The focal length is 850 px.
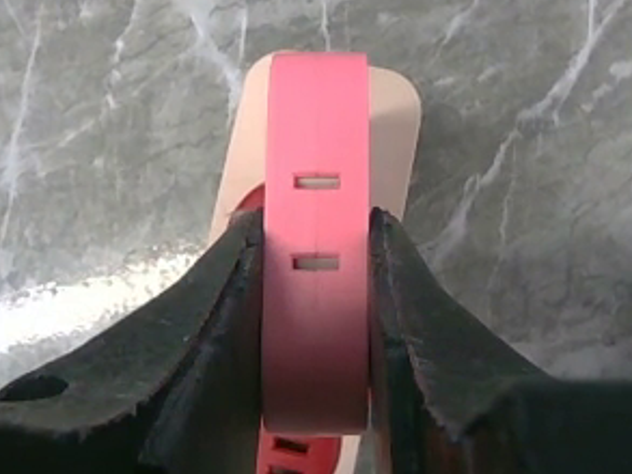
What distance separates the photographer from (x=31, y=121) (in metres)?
0.241

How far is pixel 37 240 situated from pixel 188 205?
0.140 feet

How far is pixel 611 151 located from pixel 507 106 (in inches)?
1.24

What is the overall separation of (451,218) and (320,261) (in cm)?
11.0

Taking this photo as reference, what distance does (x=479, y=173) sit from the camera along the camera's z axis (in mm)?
235

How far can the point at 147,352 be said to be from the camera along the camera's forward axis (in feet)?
0.299

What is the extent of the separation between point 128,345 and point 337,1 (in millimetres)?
169

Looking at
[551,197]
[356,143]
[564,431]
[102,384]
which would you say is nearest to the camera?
[564,431]

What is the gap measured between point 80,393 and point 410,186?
0.547ft

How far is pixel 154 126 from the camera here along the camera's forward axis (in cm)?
24.0

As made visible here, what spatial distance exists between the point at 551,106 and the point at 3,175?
0.155m

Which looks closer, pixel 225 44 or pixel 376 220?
pixel 376 220

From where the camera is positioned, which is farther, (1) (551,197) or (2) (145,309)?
(1) (551,197)

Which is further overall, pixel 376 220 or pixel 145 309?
pixel 376 220

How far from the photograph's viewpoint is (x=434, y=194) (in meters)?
0.235

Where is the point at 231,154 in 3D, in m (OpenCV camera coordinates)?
(-0.022, -0.022, 0.219)

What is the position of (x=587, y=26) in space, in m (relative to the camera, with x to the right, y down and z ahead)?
(0.078, -0.060, 0.236)

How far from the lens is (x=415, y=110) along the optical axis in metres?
0.232

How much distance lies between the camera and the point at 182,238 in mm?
238

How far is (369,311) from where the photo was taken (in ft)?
0.423

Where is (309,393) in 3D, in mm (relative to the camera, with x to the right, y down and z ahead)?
(-1, 23, 131)

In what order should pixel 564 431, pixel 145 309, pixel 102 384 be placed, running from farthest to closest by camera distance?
pixel 145 309 > pixel 102 384 > pixel 564 431

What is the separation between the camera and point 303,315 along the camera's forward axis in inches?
5.13
